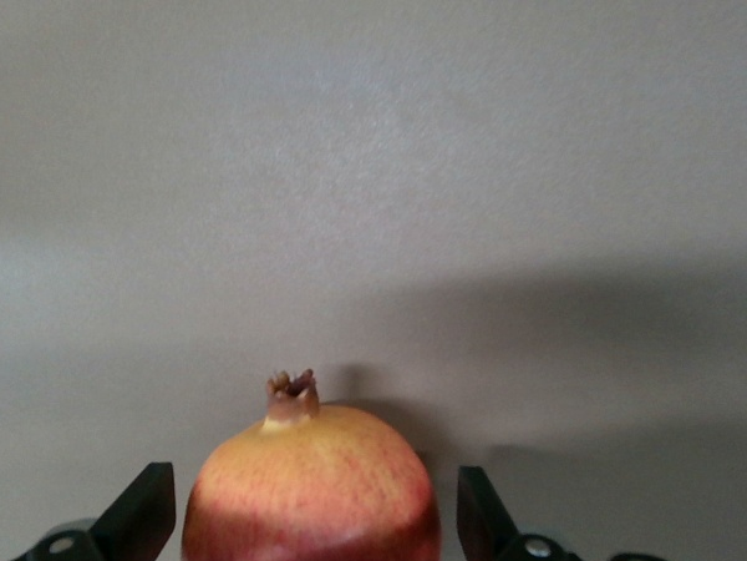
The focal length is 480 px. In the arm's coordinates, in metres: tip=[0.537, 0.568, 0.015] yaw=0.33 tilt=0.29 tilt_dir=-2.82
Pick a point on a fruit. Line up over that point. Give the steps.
Fruit: pixel (314, 504)
Where the gripper would land: (320, 476)
Offset right in the picture ≈ 0.013 m
Offset up in the picture ≈ 0.013 m (measured parallel to the ground, though from here the point appears below the landing spot)
Picture right, in the arm's axes = (cos(yaw), sin(yaw)) = (cos(0.33), sin(0.33)) = (0.946, 0.324)
Picture up, in the arm's axes = (-sin(yaw), cos(yaw)) = (-0.324, 0.946)
Move = offset right × picture right + offset up × picture up = 0.013 × (0.946, 0.324) + 0.013 × (-0.324, 0.946) = (0.008, 0.017) m
New position = tip + move = (0.537, 0.568) + (0.008, 0.017) = (0.545, 0.585) m
Length of the move = √(0.008² + 0.017²) = 0.019 m
Lined up before the move (within 0.02 m)? 0.019 < 0.02, so yes
